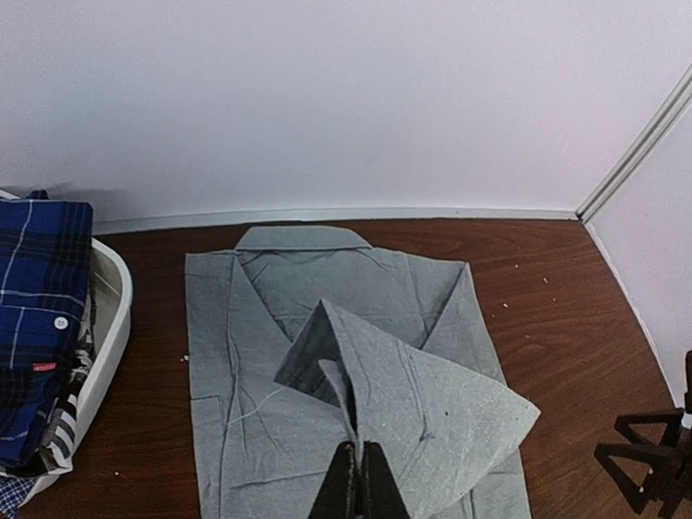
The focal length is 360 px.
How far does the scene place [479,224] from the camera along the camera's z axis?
56.8cm

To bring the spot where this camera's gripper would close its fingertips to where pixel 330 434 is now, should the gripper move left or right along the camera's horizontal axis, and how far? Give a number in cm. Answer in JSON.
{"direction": "left", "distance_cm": 2.5}

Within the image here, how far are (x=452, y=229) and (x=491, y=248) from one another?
2.74 inches

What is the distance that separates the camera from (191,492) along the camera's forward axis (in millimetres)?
268

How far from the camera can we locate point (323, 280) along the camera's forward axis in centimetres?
41.9

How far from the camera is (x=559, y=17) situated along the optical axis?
323 millimetres

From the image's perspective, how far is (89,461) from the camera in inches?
9.92

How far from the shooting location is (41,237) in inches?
10.50

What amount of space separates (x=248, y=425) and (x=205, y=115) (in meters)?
0.324

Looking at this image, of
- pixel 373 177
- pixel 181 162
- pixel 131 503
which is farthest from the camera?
pixel 373 177

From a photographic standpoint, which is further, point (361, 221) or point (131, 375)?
point (361, 221)

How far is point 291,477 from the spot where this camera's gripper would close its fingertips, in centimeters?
25.4

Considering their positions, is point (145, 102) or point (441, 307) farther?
point (441, 307)

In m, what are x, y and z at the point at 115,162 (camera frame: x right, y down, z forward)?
(-0.285, -0.128, 0.354)

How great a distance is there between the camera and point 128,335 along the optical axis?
0.312m

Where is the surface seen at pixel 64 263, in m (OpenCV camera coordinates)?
(-0.278, -0.007, 0.271)

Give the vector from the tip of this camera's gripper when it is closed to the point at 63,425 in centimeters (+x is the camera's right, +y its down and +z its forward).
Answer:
(-21.0, 5.8, 9.3)

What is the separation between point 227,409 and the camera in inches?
12.57

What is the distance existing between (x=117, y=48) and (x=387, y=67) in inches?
11.19

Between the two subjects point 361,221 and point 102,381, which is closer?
point 102,381

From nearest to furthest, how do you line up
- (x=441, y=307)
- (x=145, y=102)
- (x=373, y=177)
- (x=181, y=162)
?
(x=145, y=102), (x=181, y=162), (x=441, y=307), (x=373, y=177)

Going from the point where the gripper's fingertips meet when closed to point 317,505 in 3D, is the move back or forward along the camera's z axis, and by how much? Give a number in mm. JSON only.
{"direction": "back", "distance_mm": 30}

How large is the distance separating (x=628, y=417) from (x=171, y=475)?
464mm

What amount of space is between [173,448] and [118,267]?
178 mm

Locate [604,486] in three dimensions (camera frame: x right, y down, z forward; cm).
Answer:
(33.6, 29.0, 35.0)

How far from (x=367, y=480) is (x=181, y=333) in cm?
34.0

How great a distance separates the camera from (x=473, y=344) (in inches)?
17.02
